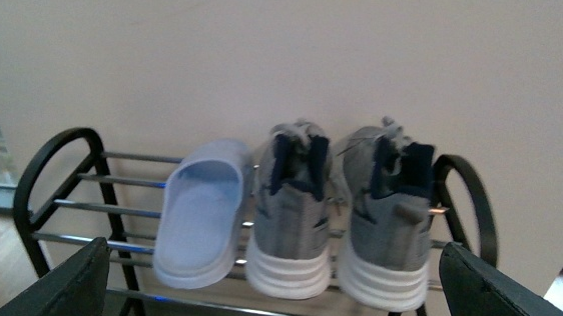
With scissors working up from the picture's bottom, which of the side-on shoe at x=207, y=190 or the sneaker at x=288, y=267 do they reach first?
A) the sneaker B) the side-on shoe
=> A
A scanner reads this picture one horizontal line at a time, beginning with the bottom line. Which of the sneaker or the side-on shoe does it reach first?
A) the side-on shoe B) the sneaker
=> B
